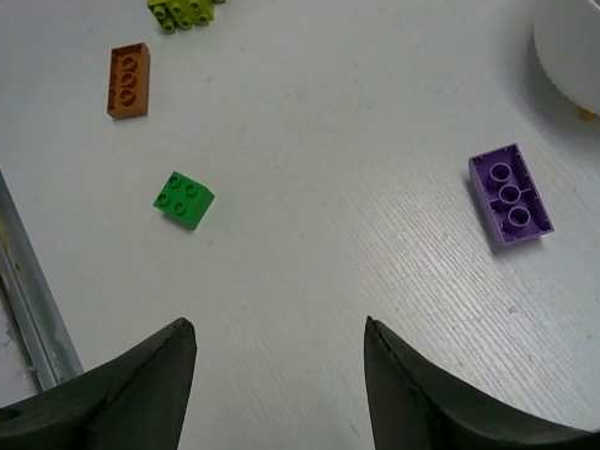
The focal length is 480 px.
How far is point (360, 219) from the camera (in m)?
0.347
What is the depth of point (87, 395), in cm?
8.7
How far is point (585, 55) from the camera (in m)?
0.273
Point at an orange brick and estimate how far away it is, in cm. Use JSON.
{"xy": [128, 89], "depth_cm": 40.6}
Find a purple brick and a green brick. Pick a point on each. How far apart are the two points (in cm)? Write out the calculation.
Purple brick: at (513, 209), depth: about 30.3 cm
Green brick: at (185, 199), depth: about 36.3 cm
Offset in the image plane: about 22.2 cm
Depth offset = 36.3 - 30.3 = 6.0 cm
Straight-line distance = sqrt(offset in the image plane^2 + depth offset^2) = sqrt(22.2^2 + 6.0^2) = 23.0 cm
